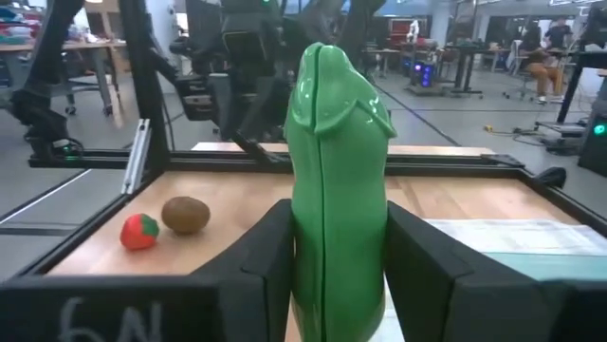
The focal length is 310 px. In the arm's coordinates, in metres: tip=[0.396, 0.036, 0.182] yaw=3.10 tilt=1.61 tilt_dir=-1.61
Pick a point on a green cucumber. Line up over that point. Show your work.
Green cucumber: pixel (338, 180)
Going straight down, the gripper lands at: (331, 220)
Gap right in the image ≈ 0.000 m
Gap up in the image ≈ -0.013 m, ignoring height (the point only appears above the landing spot because of the viewpoint)
Image right, in the arm's axes = (cos(yaw), sin(yaw)) = (cos(3.10), sin(3.10)) = (-0.999, 0.042)
Image up, in the arm's axes = (-sin(yaw), cos(yaw)) = (-0.042, -0.999)
Move = gap right * image right + gap up * image up = 0.000 * (-0.999, 0.042) + (-0.013) * (-0.042, -0.999) = (0.001, 0.013) m
Target = tip + move = (0.396, 0.036) + (0.001, 0.013) = (0.397, 0.049) m
Distance to move = sqrt(0.001^2 + 0.013^2) = 0.013 m
Already lined up (within 0.02 m)? 0.013 < 0.02, so yes
